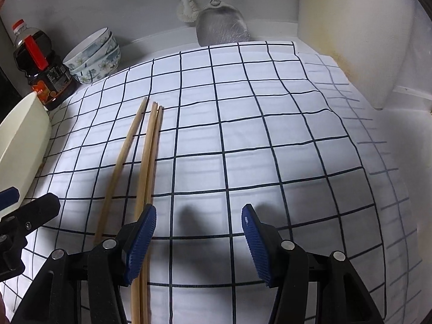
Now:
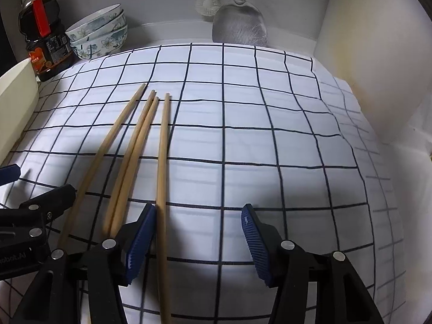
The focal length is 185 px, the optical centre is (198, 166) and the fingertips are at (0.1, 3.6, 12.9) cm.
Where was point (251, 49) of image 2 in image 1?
[234, 46]
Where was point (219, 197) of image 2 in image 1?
[223, 181]
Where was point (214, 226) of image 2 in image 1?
[222, 206]
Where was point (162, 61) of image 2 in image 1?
[157, 74]
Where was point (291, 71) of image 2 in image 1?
[275, 58]
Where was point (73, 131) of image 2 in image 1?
[91, 149]
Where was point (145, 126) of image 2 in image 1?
[156, 133]
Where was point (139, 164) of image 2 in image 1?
[156, 166]
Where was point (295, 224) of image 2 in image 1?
[293, 195]
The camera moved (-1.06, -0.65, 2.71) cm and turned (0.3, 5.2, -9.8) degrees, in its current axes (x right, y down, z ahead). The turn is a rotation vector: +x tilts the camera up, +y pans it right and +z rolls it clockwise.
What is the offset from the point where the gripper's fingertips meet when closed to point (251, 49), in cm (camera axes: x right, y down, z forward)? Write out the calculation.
Match in image 1: (234, 46)
Lens distortion: too large to triangulate
Depth by eye ~ 22.3 cm
Right of the camera ~ 7.7 cm
Down from the camera ~ -17.2 cm
From the fingertips = (right, down, depth) - fingertips = (7.7, -17.2, 22.3) - (0.1, 3.6, 12.9) = (7.6, -20.8, 9.4) cm
Between the fingers? no
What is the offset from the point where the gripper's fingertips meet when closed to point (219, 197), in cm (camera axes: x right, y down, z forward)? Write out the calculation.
Match in image 1: (223, 181)
Lens distortion: small
Corrected for the turn = (223, 181) rotated by (-0.3, -5.2, 9.8) degrees = (203, 184)
Disparity in x = 203 - 219 = -16 px
Pixels from centre = 203 - 198 = 5 px
Depth = (focal length * move right - pixels from centre * move ahead) / disparity = (185 * (-1.06) - 5 * 2.71) / (-16) = (-196.1 - 13.55) / (-16) = -209.65 / (-16) = 13.1 cm
Right of the camera = (x - centre x) * depth / focal length = (219 - 198) * 13.1 / 185 = 1.5 cm
Down from the camera = (y - centre y) * depth / focal length = (197 - 166) * 13.1 / 185 = 2.2 cm
From the fingertips = (right, down, depth) - fingertips = (1.5, 2.2, 13.1) - (0.1, 3.6, 12.9) = (1.4, -1.4, 0.2) cm
Between the fingers? maybe
